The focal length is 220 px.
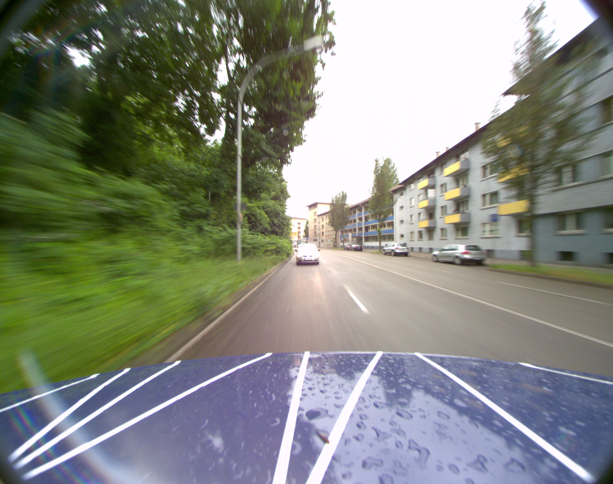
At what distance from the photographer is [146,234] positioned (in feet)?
24.1

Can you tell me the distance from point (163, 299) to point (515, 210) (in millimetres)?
21974

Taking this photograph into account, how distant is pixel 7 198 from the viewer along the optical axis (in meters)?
3.88

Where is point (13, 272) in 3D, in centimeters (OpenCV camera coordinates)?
(-551, 53, 403)

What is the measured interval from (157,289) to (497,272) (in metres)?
15.6

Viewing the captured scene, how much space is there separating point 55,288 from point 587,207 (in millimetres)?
21552

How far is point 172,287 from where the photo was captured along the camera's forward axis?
474cm

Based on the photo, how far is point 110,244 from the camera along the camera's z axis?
6.68 m

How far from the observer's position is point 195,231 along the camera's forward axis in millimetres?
10921

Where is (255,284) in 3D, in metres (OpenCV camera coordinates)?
(-2.02, 1.55, 8.36)

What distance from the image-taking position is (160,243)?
7.30 m

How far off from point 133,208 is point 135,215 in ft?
1.81

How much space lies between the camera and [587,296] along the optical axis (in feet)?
23.4

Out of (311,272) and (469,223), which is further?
(469,223)

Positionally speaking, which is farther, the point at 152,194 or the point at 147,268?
the point at 152,194

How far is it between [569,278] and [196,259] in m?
15.2

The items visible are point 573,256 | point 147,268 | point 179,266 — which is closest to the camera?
point 147,268

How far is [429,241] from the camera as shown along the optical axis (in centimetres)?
2965

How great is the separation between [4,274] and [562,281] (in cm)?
1709

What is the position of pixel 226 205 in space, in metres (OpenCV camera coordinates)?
(-5.10, -2.45, 13.59)

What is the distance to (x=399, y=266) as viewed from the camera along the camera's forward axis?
1642cm

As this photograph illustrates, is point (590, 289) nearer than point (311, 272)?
Yes

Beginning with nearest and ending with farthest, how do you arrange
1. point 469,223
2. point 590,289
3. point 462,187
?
point 590,289
point 469,223
point 462,187
